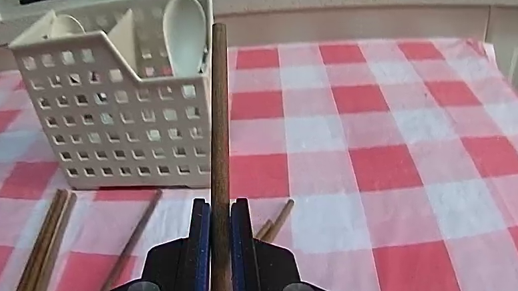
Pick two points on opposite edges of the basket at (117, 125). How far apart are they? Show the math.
Physical size ≈ 16.1 cm
Opposite edges: (109, 2), (112, 186)
Size in the image = √((112 - 109)² + (186 - 2)²) = 184 px
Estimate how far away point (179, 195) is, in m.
0.340
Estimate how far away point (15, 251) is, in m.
0.301
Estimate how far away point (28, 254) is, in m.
0.297
